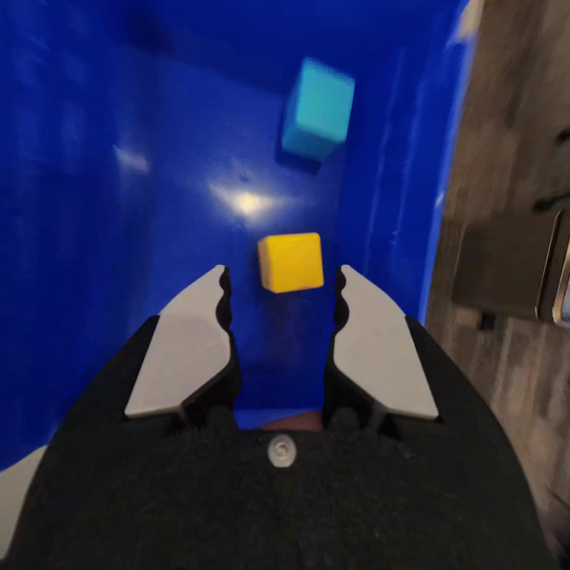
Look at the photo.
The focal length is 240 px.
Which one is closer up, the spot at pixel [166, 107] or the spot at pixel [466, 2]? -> The spot at pixel [466, 2].
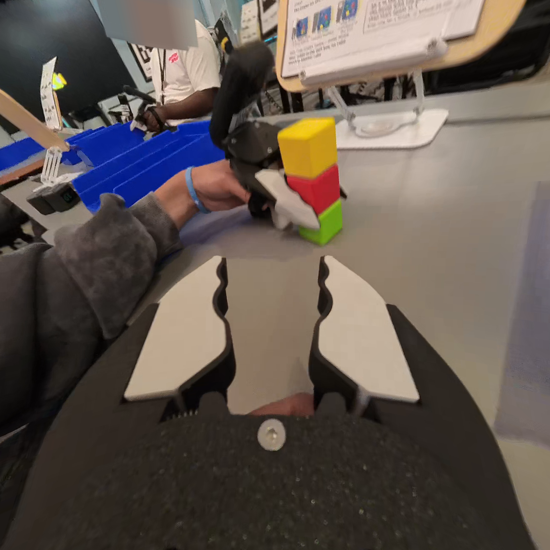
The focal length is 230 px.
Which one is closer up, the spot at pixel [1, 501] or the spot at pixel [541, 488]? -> The spot at pixel [541, 488].
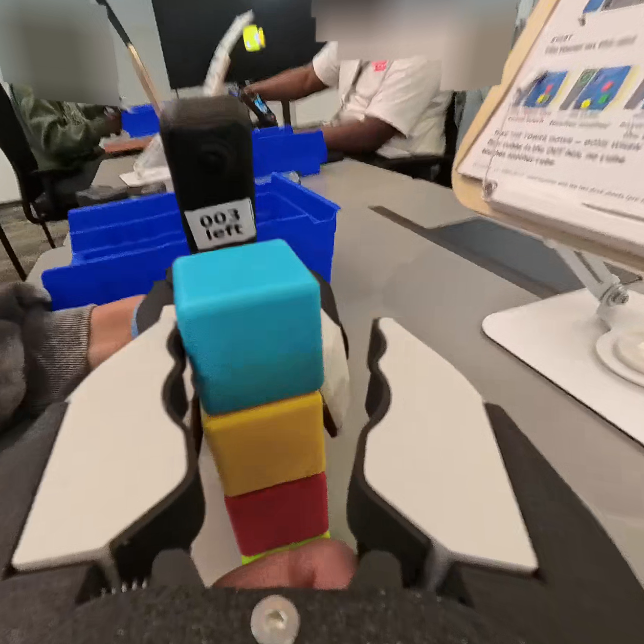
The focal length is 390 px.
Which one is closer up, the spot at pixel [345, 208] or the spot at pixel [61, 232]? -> The spot at pixel [345, 208].
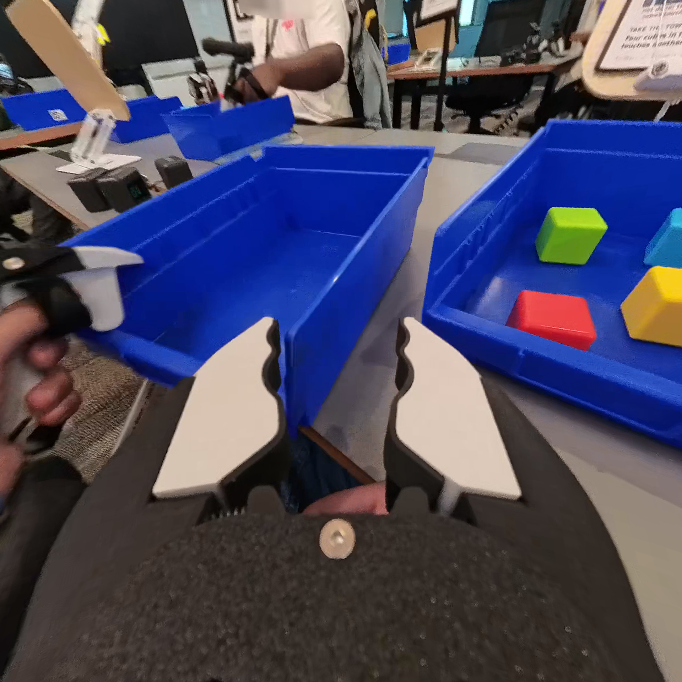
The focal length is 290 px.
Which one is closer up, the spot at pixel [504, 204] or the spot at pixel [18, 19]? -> The spot at pixel [504, 204].
